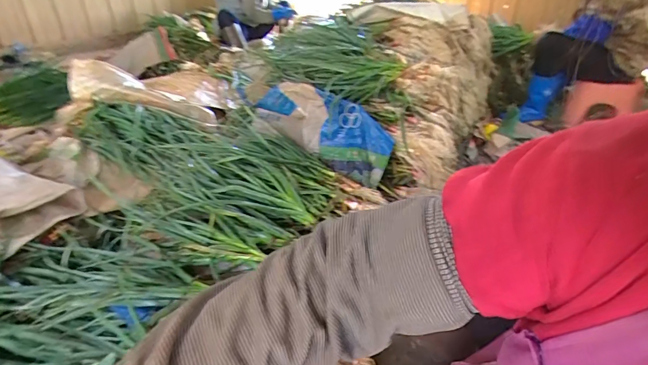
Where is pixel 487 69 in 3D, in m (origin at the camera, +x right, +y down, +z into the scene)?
(0.722, -0.501, 1.647)

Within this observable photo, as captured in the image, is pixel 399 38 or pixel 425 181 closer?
pixel 425 181

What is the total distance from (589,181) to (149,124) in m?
1.19

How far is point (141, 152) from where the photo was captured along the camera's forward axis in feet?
3.59

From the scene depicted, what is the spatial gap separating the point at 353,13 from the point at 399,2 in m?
0.19

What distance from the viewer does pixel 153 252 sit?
786 millimetres

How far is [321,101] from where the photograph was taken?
39.81 inches

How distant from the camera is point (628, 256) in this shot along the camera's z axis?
0.572ft

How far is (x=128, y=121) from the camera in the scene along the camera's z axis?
1.16m

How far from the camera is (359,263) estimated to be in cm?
27.2

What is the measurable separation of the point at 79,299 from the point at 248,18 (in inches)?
73.94

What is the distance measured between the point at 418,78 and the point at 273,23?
5.445 feet

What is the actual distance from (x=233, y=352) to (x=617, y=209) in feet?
0.81

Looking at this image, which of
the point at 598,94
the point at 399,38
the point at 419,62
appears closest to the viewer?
the point at 419,62

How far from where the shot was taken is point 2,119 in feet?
4.70

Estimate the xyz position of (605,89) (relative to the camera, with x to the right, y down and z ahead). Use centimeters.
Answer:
(131.6, -43.5, 173.8)

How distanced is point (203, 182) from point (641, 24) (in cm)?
173.8

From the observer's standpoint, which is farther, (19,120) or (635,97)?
(635,97)

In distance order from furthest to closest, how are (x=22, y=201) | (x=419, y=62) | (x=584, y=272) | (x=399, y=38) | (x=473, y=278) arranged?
(x=399, y=38)
(x=419, y=62)
(x=22, y=201)
(x=473, y=278)
(x=584, y=272)

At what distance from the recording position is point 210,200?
0.78 meters

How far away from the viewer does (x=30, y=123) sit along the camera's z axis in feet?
4.71

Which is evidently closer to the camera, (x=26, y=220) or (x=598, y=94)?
(x=26, y=220)

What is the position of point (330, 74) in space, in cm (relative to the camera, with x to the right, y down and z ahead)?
(1.7, -30.8, 106.7)
